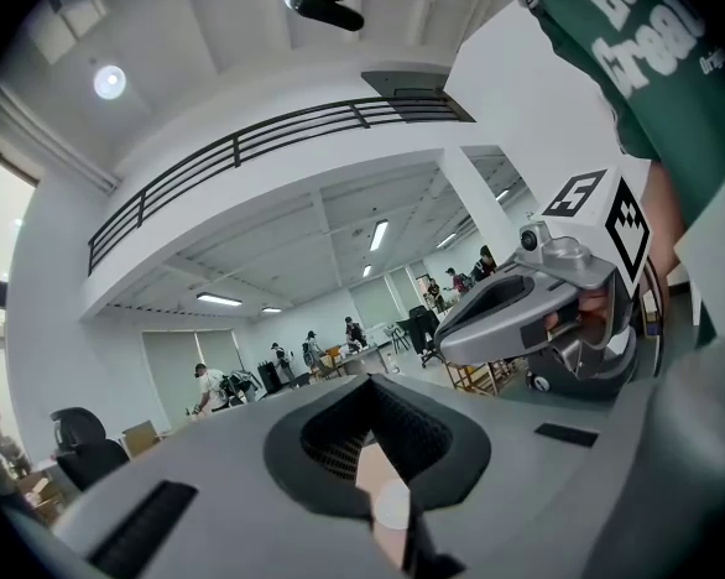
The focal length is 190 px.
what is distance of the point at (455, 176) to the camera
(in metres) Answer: 1.69 m
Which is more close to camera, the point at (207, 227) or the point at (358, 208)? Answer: the point at (207, 227)
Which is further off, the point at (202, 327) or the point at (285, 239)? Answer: the point at (202, 327)
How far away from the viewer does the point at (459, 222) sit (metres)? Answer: 4.19 m
